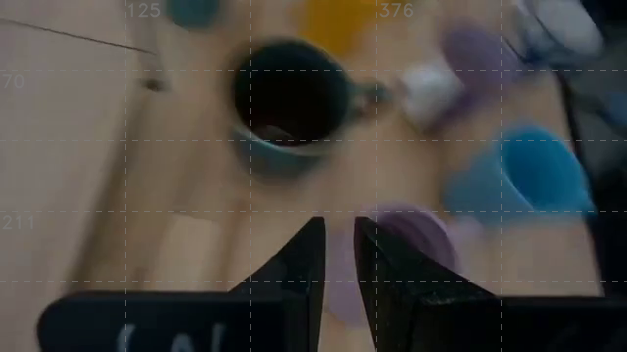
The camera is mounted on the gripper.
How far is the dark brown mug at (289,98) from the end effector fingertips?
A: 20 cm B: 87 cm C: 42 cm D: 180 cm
A

